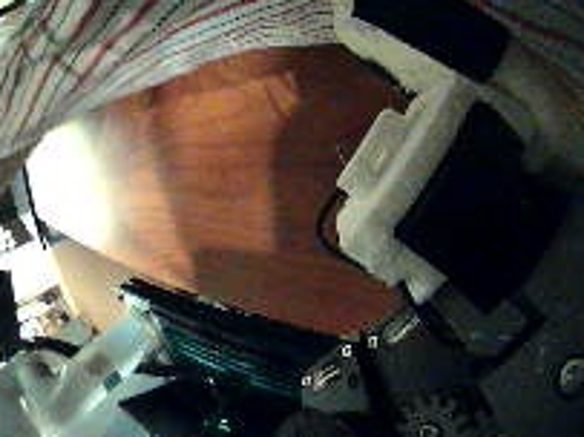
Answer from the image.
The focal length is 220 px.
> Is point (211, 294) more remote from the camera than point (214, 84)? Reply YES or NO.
YES
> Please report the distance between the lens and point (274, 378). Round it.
29 centimeters
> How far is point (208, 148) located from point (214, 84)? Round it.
4 centimeters
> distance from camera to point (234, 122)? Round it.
12 centimeters
